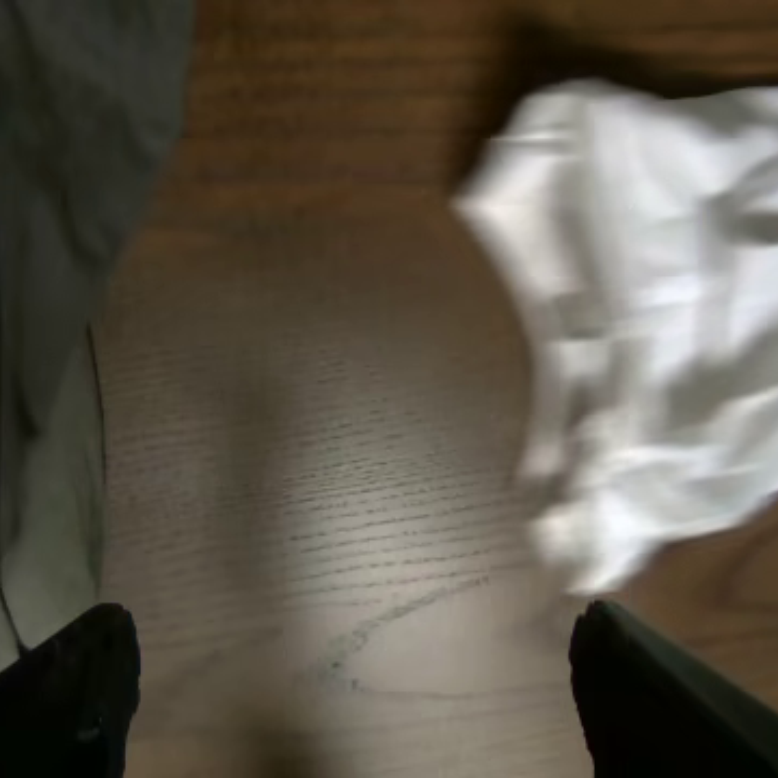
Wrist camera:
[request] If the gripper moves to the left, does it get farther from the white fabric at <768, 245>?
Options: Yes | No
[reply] Yes
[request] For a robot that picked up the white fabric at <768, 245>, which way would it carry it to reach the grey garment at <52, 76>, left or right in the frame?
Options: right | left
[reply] left
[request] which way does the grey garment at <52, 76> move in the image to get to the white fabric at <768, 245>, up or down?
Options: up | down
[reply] down
